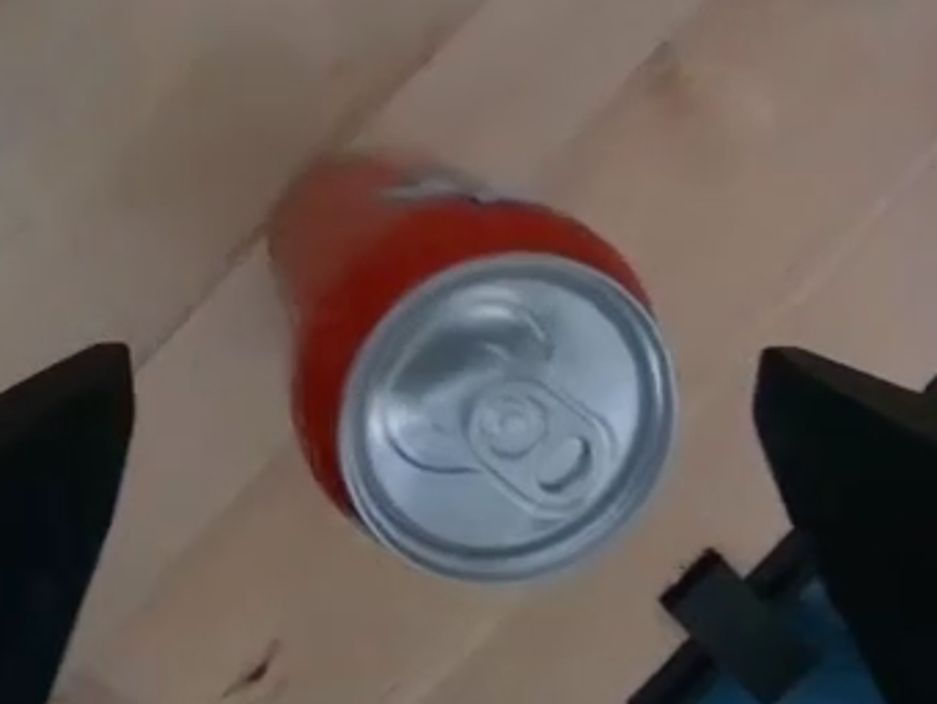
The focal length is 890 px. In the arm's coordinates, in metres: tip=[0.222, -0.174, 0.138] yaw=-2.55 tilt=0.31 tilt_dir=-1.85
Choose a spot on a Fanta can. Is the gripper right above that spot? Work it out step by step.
Fanta can: pixel (465, 364)
Spot straight below the gripper: (411, 341)
Offset right in the picture ≈ 0.008 m
Offset up in the picture ≈ -0.004 m
Picture right, in the arm's axes = (cos(yaw), sin(yaw)) = (cos(-2.55), sin(-2.55)) = (-0.830, -0.558)
Picture up, in the arm's axes = (-sin(yaw), cos(yaw)) = (0.558, -0.830)
Move = offset right × picture right + offset up × picture up = 0.008 × (-0.830, -0.558) + (-0.004) × (0.558, -0.830) = (-0.009, -0.001) m
Target = tip + move = (0.222, -0.174) + (-0.009, -0.001) = (0.213, -0.175) m
Length of the move = √((-0.009)² + (-0.001)²) = 0.009 m
Lined up (within 0.02 m)? 0.009 < 0.02, so yes
